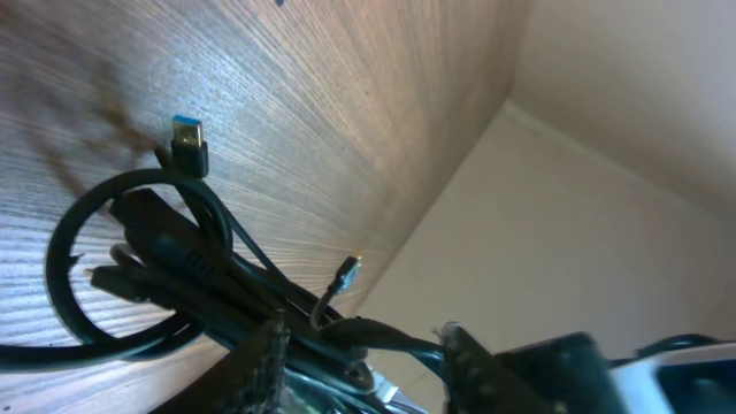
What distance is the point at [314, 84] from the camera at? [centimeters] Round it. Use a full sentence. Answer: In this image, the depth of the point at [314, 84] is roughly 26 cm.
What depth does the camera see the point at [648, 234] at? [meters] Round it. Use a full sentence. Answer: The camera is separated from the point at [648, 234] by 0.86 m.
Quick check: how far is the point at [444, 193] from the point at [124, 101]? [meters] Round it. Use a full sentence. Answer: A straight line from the point at [444, 193] to the point at [124, 101] would be 0.88 m long.
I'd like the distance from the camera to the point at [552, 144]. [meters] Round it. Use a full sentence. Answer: Measured from the camera, the point at [552, 144] is 0.94 m away.
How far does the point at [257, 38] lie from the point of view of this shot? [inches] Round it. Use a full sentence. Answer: The distance from the camera to the point at [257, 38] is 8 in.
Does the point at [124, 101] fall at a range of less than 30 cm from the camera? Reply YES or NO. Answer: YES
